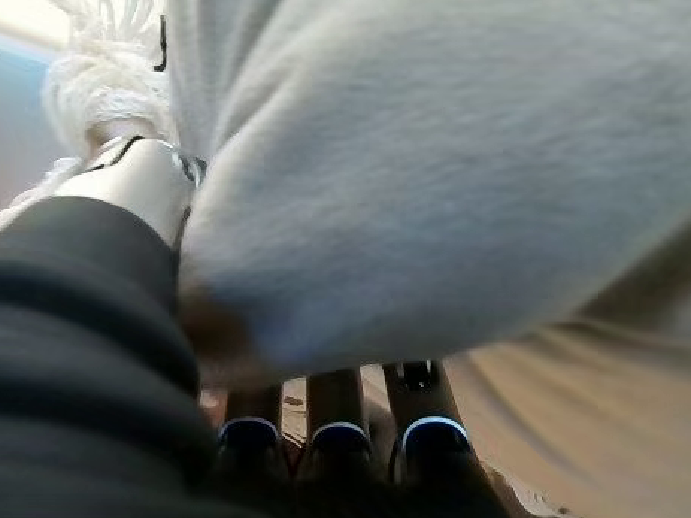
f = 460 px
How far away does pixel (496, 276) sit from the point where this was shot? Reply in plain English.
Looks like 3.1 inches.

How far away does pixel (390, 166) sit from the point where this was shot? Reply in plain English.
Looks like 2.9 inches.

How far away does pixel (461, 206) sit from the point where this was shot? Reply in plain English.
Looks like 2.9 inches.

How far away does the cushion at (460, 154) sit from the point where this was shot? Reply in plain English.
Looks like 2.9 inches.

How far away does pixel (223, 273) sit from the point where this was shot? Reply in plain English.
Looks like 3.1 inches.

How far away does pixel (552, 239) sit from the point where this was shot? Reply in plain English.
Looks like 3.0 inches.

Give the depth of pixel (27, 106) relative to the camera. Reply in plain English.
Its depth is about 32.4 inches.

